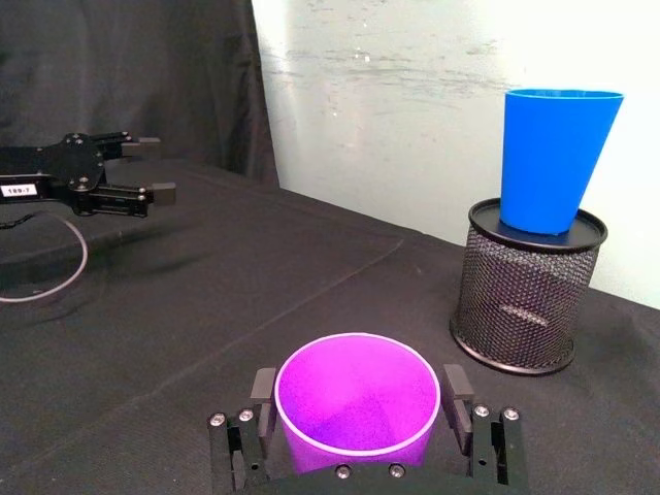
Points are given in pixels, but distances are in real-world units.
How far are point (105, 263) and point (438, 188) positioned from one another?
1.948 feet

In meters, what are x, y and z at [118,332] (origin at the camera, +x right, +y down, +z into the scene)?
(-0.167, 0.067, 0.318)

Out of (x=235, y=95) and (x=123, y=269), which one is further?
(x=235, y=95)

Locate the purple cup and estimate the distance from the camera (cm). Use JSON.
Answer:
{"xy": [358, 414], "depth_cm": 17.1}

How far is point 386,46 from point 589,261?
2.138 feet

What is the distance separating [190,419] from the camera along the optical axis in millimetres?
244

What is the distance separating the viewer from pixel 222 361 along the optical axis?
0.289 meters

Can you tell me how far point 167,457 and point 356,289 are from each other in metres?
0.207

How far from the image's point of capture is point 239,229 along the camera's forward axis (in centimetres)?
50.4

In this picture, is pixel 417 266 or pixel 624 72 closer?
pixel 417 266

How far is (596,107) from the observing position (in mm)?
211

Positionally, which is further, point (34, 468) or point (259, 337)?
point (259, 337)

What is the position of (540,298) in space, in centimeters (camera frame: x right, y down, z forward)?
(13.0, 3.1, 24.9)

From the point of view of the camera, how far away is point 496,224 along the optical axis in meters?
0.268

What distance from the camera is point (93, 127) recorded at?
0.749 metres

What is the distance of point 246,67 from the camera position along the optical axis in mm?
913

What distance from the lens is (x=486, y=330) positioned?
279 mm

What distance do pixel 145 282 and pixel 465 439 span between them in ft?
1.115
